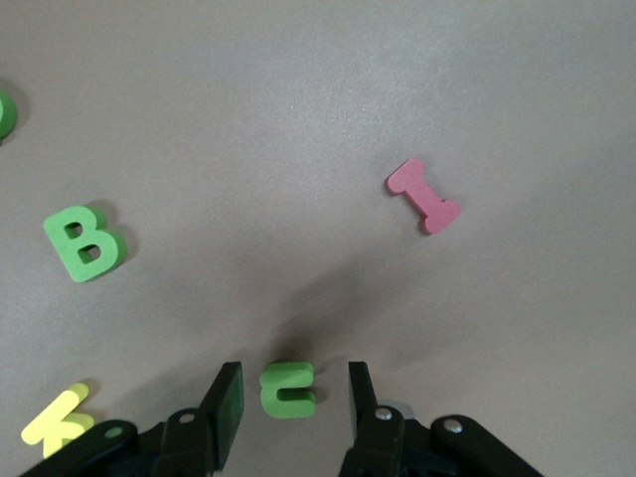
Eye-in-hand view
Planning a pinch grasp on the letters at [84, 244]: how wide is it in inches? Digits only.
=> 0.9
